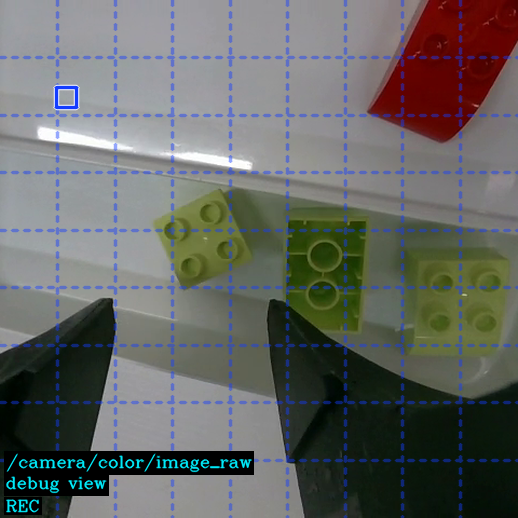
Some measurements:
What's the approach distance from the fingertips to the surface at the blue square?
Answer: roughly 0.094 metres
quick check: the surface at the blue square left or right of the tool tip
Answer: left
